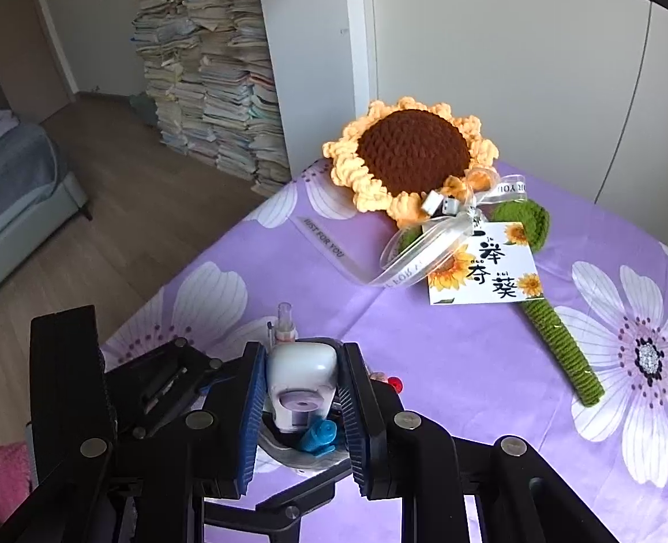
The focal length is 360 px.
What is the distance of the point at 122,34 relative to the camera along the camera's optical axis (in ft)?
5.201

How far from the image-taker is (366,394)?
8.8cm

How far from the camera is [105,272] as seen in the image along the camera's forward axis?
3.417 ft

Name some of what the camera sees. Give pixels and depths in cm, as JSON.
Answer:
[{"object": "blue pens", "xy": [319, 435], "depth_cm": 13.0}]

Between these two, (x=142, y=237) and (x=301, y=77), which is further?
(x=142, y=237)

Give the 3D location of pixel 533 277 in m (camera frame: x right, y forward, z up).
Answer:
(0.183, 0.288, -0.007)

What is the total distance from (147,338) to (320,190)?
261mm

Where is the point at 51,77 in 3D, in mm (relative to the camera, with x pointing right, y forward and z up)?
(-2724, 2264, 1915)

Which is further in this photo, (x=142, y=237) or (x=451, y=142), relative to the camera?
(x=142, y=237)

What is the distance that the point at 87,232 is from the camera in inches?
46.68

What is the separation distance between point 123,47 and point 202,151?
1275 millimetres

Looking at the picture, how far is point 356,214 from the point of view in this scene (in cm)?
39.7

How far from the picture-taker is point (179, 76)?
3.681 ft

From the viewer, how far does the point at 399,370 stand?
277mm

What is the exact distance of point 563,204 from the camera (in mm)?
391

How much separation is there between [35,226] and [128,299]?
569 mm

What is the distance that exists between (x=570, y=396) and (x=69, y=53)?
391.3 centimetres

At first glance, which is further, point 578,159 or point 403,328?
point 578,159
